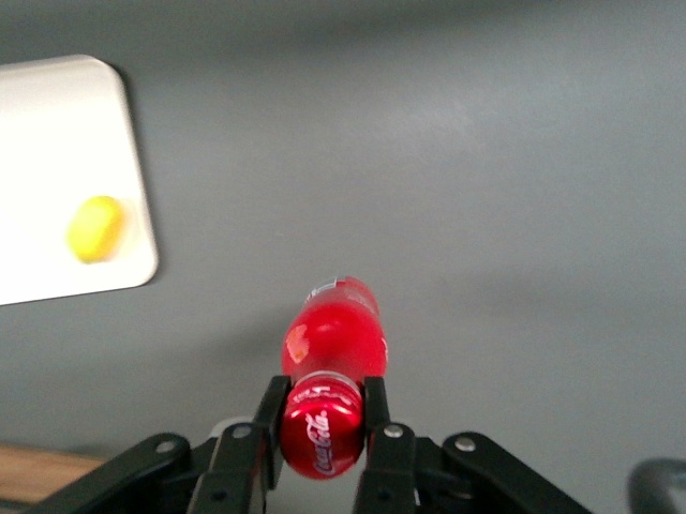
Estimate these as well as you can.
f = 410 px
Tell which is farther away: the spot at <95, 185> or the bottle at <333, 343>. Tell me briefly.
The spot at <95, 185>, by depth.
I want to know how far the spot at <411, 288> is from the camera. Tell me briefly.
Approximately 50.5 cm.
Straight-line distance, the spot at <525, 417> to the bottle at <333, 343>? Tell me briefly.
Around 46.4 cm.
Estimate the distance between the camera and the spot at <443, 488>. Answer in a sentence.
Its depth is about 9.6 cm.
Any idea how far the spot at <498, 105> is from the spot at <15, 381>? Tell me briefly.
Estimated: 68.3 cm.
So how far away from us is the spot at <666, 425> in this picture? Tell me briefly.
Roughly 53.3 cm from the viewpoint.
